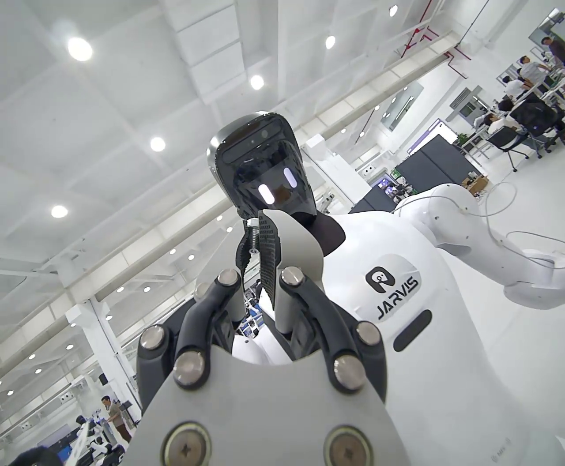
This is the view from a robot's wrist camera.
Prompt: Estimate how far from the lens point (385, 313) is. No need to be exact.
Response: 248 mm.

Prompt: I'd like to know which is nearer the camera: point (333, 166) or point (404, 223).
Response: Point (404, 223).

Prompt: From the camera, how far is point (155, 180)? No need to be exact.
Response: 3752 mm.

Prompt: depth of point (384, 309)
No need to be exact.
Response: 250 mm.

